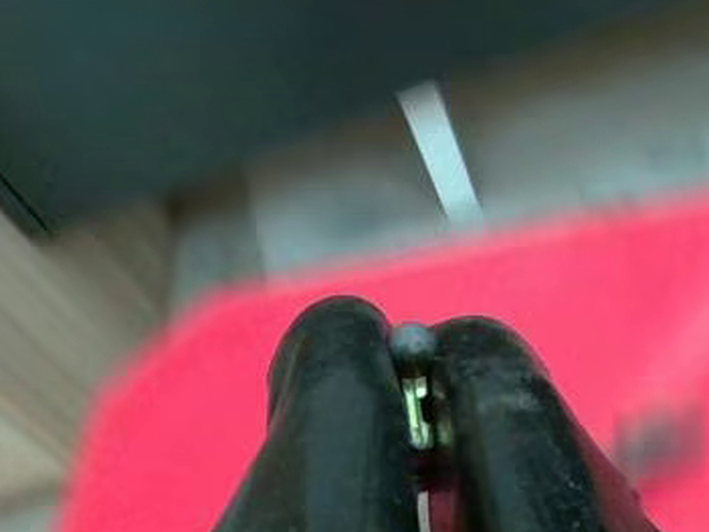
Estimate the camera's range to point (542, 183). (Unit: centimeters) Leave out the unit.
89.3
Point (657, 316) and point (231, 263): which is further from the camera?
point (231, 263)
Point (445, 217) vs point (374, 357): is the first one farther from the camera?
Yes.
